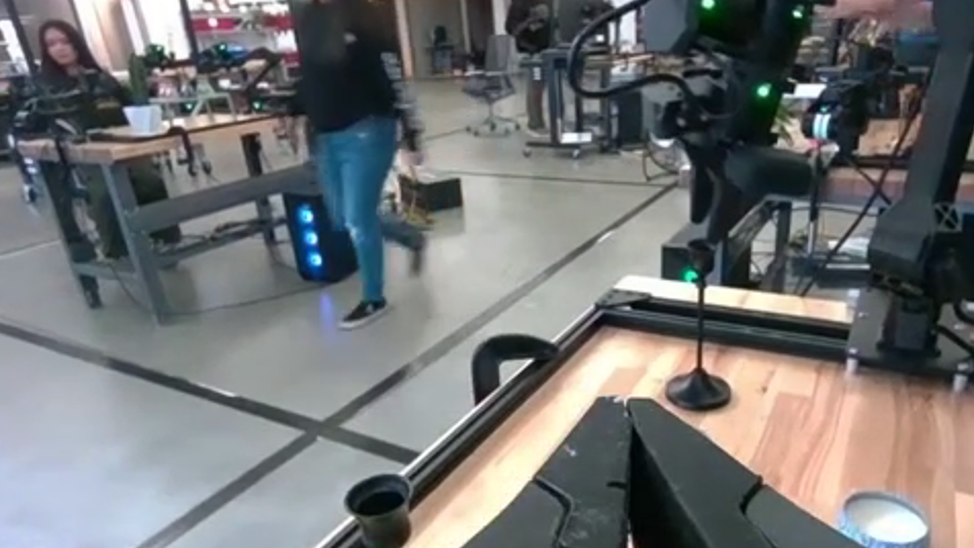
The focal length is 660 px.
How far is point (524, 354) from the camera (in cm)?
76.6
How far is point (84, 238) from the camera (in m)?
3.47
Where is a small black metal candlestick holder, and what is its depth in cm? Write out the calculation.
Pixel: (381, 493)
Endpoints: (357, 519), (408, 519)
Size in the image = 408 - 357 = 51 px
Actual size: about 2.4 cm
Distance = focal length * actual size / size in the image = 660 * 2.4 / 51 = 31.1 cm
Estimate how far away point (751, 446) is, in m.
0.63
